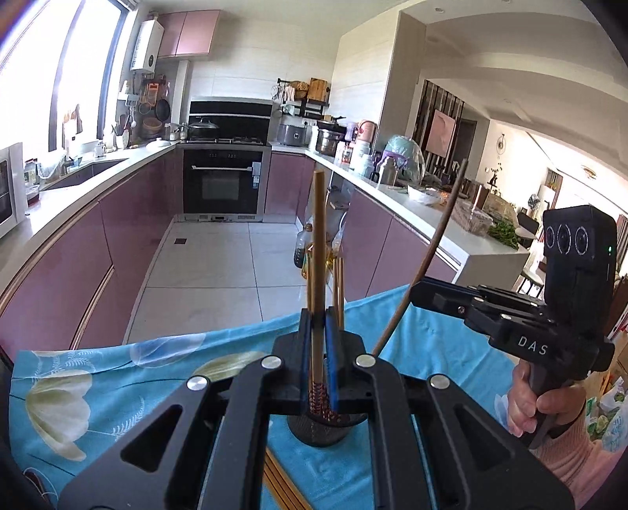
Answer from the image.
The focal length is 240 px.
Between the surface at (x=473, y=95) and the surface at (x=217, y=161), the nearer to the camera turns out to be the surface at (x=217, y=161).
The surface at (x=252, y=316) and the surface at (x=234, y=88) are 7.7ft apart.
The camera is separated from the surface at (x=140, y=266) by 4.0ft.
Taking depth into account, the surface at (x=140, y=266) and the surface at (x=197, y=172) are 3.7ft apart.
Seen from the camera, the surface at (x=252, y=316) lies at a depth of 4.4ft.
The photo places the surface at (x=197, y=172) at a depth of 6.5ft.
